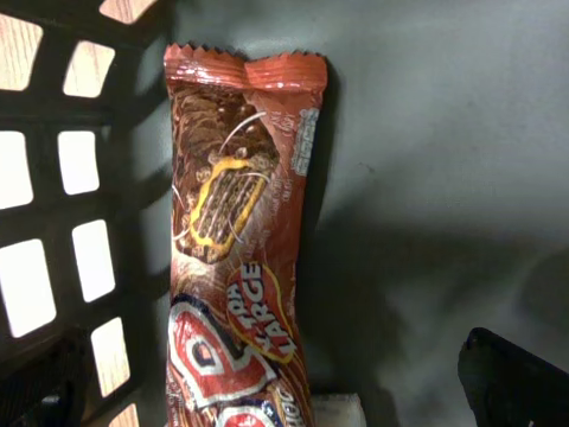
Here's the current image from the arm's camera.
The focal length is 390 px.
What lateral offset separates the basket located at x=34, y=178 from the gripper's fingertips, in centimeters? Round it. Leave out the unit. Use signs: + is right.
-7

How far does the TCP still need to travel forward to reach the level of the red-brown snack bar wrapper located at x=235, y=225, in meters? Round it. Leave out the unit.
0.02

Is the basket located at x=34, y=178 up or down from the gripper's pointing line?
up

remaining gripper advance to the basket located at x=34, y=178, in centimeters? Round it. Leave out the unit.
3

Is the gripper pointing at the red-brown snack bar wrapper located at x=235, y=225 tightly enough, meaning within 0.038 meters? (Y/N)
Y.

